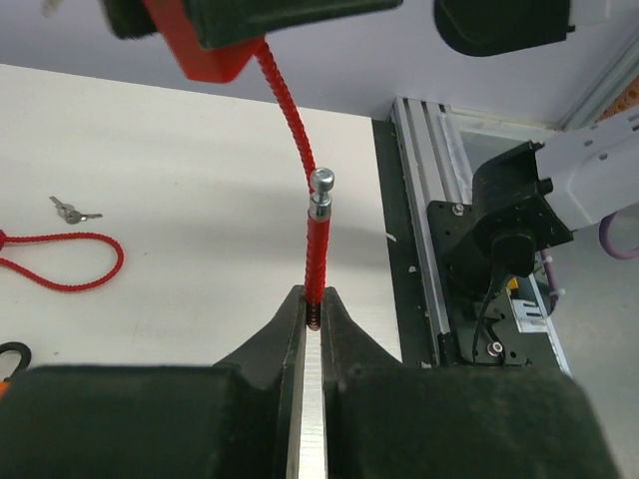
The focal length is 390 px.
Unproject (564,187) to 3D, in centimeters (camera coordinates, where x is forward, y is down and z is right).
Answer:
(27.8, -4.2, 17.6)

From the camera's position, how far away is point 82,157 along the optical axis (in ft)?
1.396

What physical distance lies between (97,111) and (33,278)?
23.7 cm

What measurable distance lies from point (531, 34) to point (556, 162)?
122 mm

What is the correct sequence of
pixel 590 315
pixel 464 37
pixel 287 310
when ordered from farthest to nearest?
pixel 590 315
pixel 464 37
pixel 287 310

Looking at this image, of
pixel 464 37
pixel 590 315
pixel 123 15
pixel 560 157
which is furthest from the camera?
pixel 590 315

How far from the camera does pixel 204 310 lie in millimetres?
351

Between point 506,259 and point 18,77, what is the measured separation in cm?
59.9

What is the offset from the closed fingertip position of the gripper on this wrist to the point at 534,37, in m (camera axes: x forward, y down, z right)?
(0.051, -0.127, 0.115)

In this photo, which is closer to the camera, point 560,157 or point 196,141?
point 560,157

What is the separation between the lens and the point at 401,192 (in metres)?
0.509

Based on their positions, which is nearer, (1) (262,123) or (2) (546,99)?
(1) (262,123)

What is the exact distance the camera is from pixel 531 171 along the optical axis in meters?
0.306

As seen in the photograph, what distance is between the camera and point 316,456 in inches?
11.84

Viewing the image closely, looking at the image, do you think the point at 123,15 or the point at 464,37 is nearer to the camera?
the point at 123,15

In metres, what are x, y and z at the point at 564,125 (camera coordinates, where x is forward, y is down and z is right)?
(0.628, -0.196, 0.398)

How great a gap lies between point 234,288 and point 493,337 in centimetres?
25.5

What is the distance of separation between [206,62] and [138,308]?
0.990 feet

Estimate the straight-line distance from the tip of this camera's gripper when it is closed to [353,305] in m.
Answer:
0.238

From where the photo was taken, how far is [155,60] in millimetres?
539

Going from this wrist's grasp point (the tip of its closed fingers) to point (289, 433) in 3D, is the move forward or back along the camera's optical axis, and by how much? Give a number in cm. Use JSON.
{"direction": "back", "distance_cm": 9.3}

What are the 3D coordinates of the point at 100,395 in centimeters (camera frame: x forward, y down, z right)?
(3.2, 1.3, -1.9)

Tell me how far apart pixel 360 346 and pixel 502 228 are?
0.874ft

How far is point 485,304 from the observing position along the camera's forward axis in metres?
0.338

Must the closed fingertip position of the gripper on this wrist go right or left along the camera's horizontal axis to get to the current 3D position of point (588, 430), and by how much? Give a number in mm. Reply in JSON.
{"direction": "right", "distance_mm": 25}

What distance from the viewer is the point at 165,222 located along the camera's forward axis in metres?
0.397

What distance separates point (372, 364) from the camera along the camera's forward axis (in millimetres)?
77
